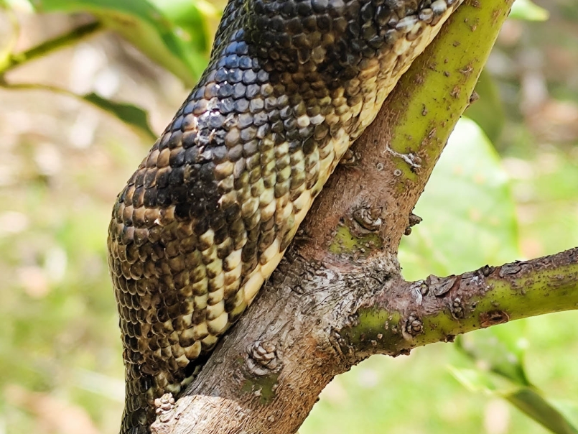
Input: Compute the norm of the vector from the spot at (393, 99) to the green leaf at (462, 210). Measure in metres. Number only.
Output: 0.066
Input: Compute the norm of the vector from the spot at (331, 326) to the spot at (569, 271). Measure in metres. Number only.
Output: 0.047
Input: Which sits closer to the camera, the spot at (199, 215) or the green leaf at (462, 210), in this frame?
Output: spot at (199, 215)
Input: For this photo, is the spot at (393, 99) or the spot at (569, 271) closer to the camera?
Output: spot at (569, 271)
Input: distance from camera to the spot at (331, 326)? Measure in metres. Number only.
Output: 0.256
